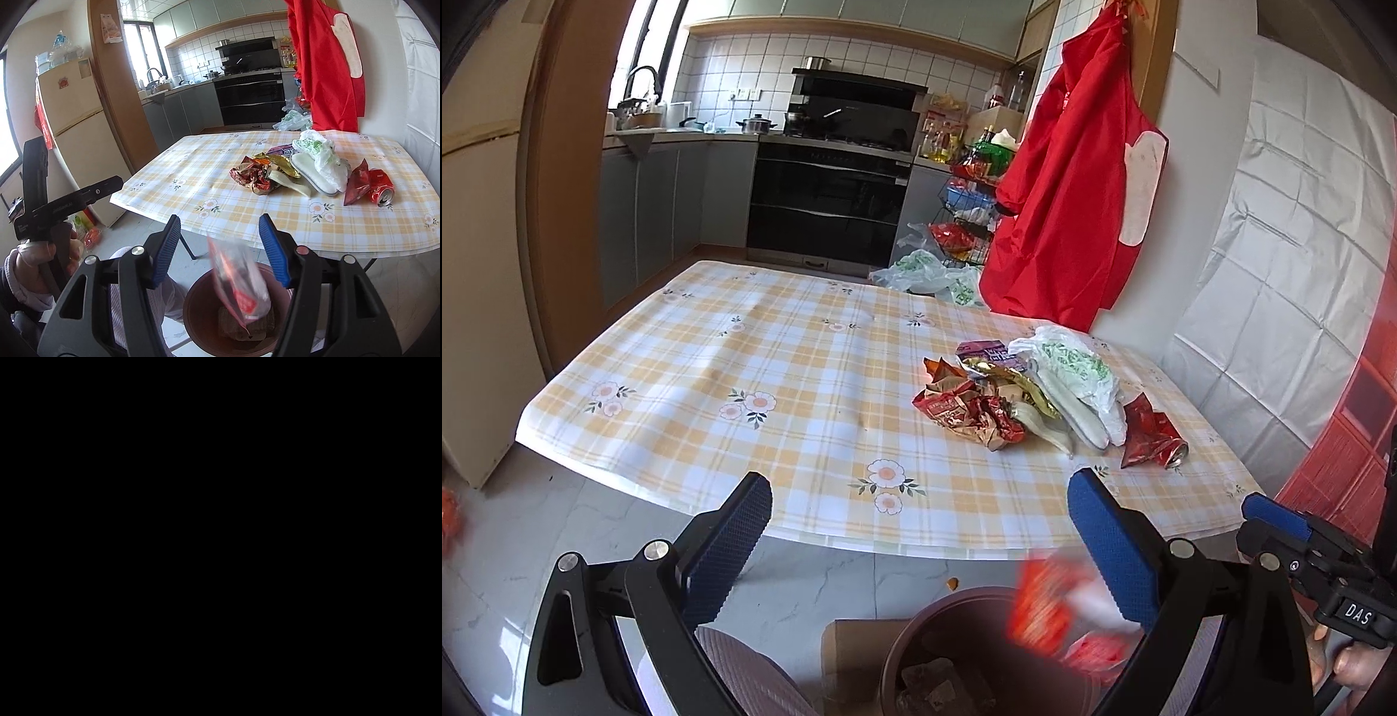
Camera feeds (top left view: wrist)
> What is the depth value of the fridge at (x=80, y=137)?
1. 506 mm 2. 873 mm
2
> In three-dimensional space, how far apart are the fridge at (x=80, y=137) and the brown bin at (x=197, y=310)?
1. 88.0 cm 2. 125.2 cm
2
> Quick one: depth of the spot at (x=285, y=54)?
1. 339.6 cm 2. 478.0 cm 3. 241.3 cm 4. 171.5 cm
4
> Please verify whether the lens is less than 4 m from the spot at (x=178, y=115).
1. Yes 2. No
1
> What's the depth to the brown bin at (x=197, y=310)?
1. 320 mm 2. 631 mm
1
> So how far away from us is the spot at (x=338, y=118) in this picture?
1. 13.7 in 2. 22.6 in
2
